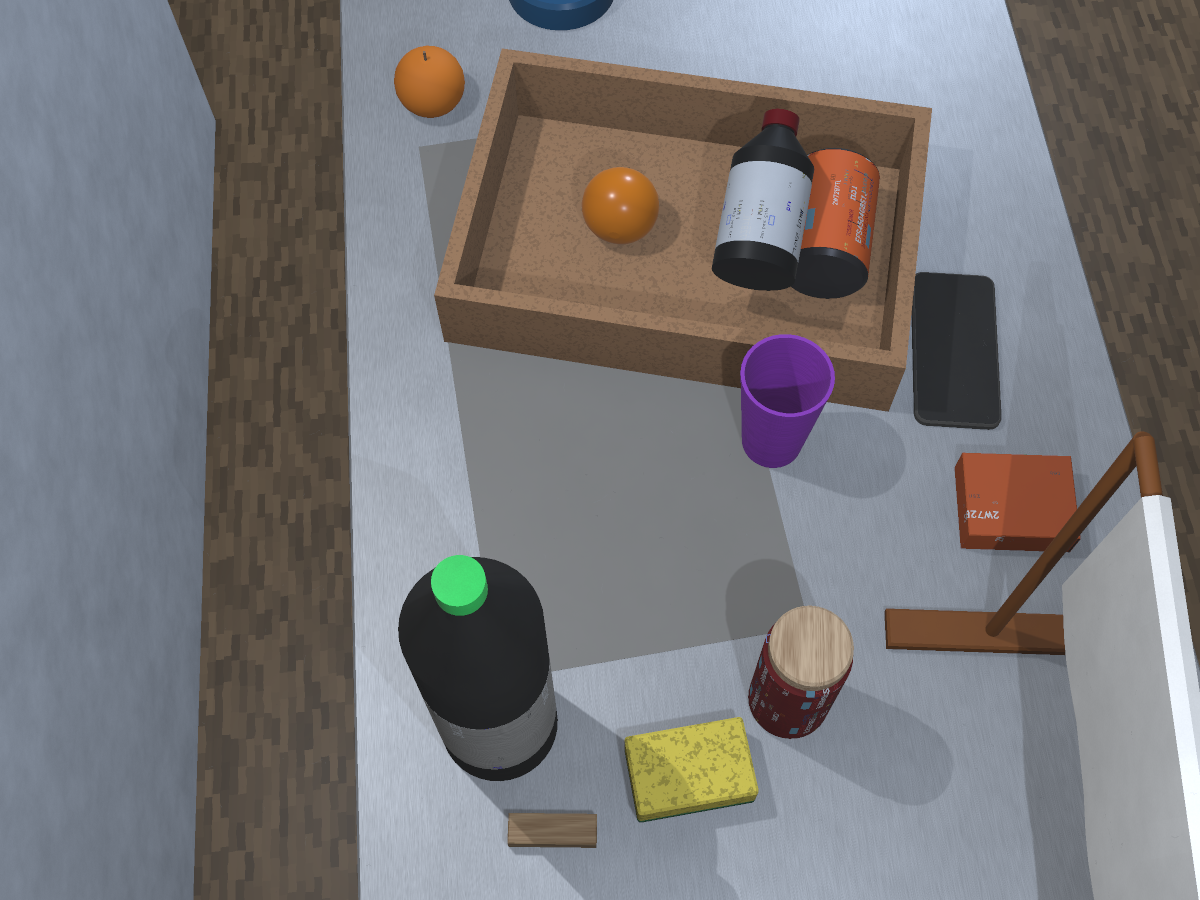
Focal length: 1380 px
the can located at column 838, row 224 further than 0.53 m from cam
(Y/N)
Y

Tell me whether the bottle located at column 482, row 665 is closer to the camera than the block located at column 552, row 830. (Y/N)
Y

The surface at column 331, row 211 to the bottle located at column 482, row 665, how far? Tell me briefly.
Best guess: 1.389 m.

What distance is the phone located at column 955, row 351 from the camera at? Tell me briefly.
Maybe 1.167 m.

quick q: the surface at column 119, row 525 farther from cam than the surface at column 628, row 203? (Y/N)
Y

Is the surface at column 245, row 52 more in the foreground than the surface at column 1036, row 548? (Y/N)
N

Pick the farther one: the surface at column 331, row 211 or the surface at column 810, row 99. Tell me briefly.
I think the surface at column 331, row 211.

What distance separates the surface at column 1044, row 505 from the camera? Tell me briefly.
It's roughly 1.083 m from the lens.

